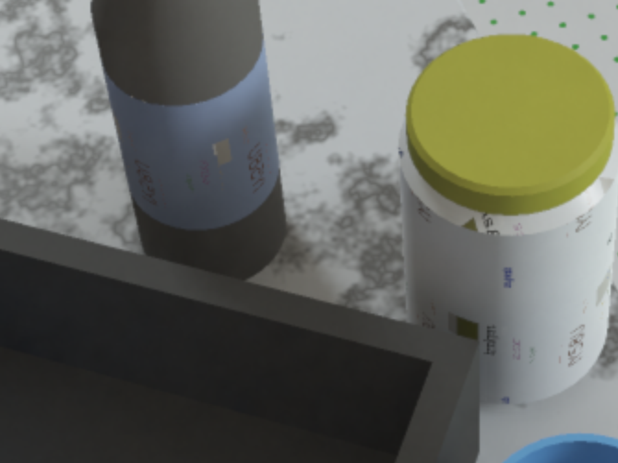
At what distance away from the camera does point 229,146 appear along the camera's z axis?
791 millimetres

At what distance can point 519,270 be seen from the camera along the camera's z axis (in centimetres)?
74.0

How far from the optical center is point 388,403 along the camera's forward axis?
0.775 m

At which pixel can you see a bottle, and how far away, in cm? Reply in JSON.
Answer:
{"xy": [183, 47], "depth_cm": 74.3}

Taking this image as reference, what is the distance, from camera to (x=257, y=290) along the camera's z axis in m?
0.764

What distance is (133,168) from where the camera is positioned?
81.2 centimetres

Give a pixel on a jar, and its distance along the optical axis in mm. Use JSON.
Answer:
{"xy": [511, 209], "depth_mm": 717}

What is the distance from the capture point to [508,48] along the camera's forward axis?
74.5 centimetres

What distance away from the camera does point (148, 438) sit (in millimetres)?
815

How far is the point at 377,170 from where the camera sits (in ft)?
2.911
